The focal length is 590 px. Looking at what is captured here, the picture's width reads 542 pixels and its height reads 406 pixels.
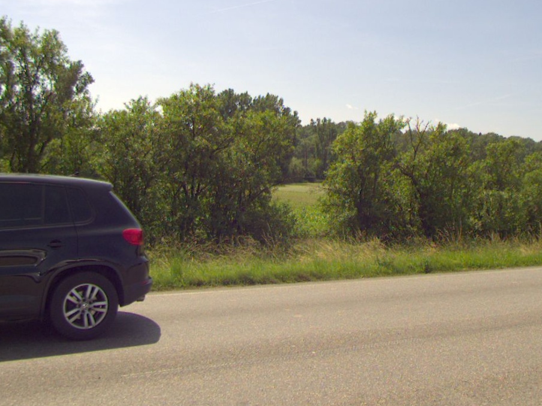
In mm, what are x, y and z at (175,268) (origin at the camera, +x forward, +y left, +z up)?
(6572, 1058, -699)

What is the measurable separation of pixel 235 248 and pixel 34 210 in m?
10.4

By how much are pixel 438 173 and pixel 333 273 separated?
14225 millimetres

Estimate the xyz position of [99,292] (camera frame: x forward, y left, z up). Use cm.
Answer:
(604, 175, -88)

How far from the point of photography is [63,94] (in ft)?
59.4

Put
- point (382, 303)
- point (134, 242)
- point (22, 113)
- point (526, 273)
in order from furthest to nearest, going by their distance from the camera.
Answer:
1. point (22, 113)
2. point (526, 273)
3. point (382, 303)
4. point (134, 242)

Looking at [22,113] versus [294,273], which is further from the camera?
[22,113]

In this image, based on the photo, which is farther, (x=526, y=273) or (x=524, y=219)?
(x=524, y=219)

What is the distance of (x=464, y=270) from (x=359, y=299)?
13.9 feet

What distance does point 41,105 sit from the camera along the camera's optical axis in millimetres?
17635

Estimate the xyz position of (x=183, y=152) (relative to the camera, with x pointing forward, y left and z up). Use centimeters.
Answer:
(1834, 272, 149)

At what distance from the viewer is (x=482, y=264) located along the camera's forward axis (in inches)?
508

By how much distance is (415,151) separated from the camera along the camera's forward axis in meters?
23.6

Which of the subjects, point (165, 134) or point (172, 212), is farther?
point (165, 134)

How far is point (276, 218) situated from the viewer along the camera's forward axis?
20823 millimetres

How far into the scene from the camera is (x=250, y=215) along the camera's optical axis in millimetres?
19711

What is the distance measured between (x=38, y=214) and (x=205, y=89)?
13.6 meters

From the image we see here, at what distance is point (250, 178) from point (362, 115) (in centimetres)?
689

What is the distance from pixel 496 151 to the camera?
26053 mm

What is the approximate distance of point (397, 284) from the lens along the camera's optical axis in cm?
983

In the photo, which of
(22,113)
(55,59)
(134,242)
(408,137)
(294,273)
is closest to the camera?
(134,242)

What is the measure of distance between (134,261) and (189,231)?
27.9 inches

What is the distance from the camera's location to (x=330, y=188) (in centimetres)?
2334
